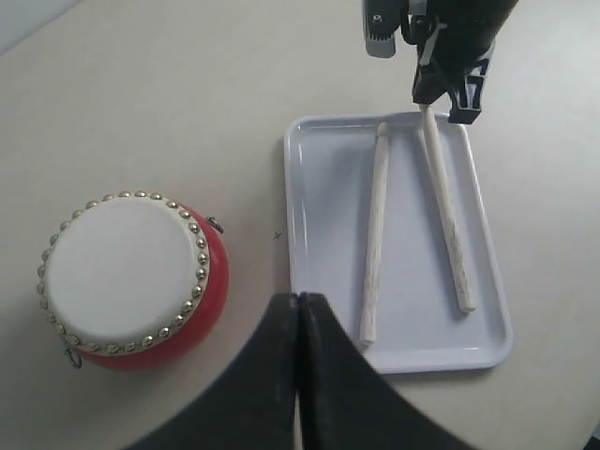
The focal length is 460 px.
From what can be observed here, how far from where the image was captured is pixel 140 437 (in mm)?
387

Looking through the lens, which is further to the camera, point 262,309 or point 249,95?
point 249,95

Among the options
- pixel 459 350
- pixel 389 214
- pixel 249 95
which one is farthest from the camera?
pixel 249 95

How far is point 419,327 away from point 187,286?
0.215 metres

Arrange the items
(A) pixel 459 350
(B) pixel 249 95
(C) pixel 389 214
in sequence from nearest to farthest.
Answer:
1. (A) pixel 459 350
2. (C) pixel 389 214
3. (B) pixel 249 95

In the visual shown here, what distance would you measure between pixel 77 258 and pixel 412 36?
0.294 meters

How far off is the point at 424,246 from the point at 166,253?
24.4 centimetres

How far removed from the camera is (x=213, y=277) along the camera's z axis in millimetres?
352

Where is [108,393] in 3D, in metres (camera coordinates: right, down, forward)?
(-0.163, 0.162, 0.400)

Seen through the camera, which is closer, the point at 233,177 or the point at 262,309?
the point at 262,309

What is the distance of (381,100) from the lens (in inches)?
20.06

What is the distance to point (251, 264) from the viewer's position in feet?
1.448

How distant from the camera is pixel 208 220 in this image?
0.406 metres

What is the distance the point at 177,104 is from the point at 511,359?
0.416 meters

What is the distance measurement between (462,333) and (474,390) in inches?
1.87

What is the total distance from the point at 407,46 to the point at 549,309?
0.318 meters

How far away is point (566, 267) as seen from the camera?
44.1 cm

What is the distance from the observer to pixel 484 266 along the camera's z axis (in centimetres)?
43.7

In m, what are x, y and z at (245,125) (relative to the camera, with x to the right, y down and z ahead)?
(-0.057, -0.086, 0.499)

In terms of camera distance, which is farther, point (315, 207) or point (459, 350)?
point (315, 207)

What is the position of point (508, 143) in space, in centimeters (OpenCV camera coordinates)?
(22.2, -6.4, 49.0)

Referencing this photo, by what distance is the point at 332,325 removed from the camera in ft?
0.318

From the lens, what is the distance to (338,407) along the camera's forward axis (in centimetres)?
6.9
